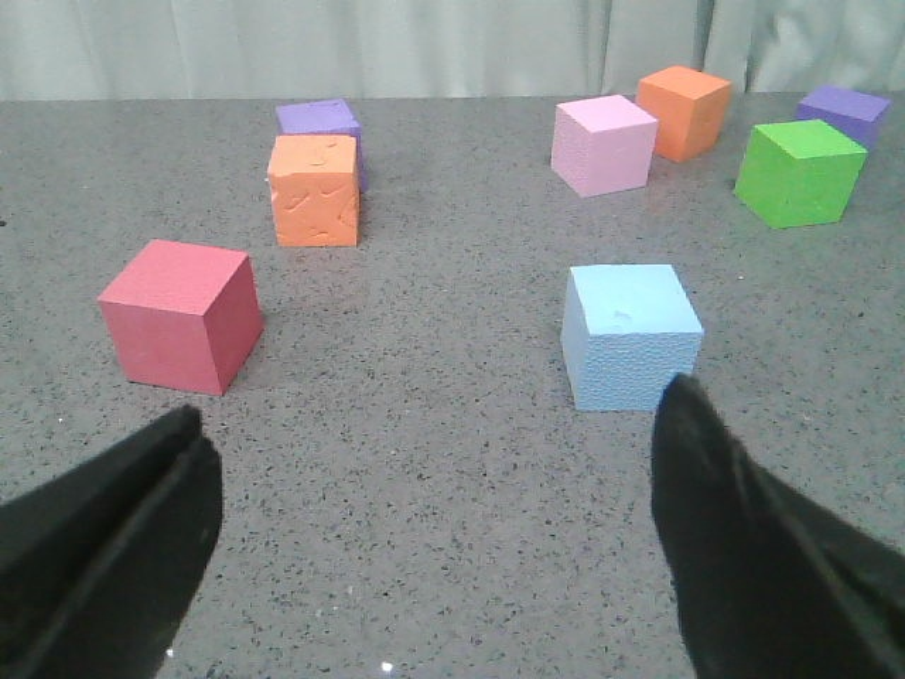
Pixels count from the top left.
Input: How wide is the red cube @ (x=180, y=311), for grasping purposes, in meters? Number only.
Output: 0.094
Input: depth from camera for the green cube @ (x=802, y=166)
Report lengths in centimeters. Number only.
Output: 51.6
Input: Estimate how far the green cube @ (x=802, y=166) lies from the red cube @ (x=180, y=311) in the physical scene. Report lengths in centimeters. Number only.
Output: 44.1
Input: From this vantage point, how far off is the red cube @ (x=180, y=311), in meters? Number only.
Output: 0.363
